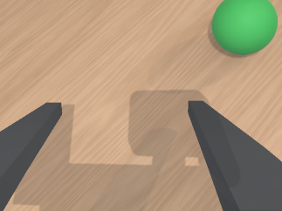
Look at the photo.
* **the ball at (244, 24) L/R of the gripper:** right
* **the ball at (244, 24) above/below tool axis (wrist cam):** up: 4 cm
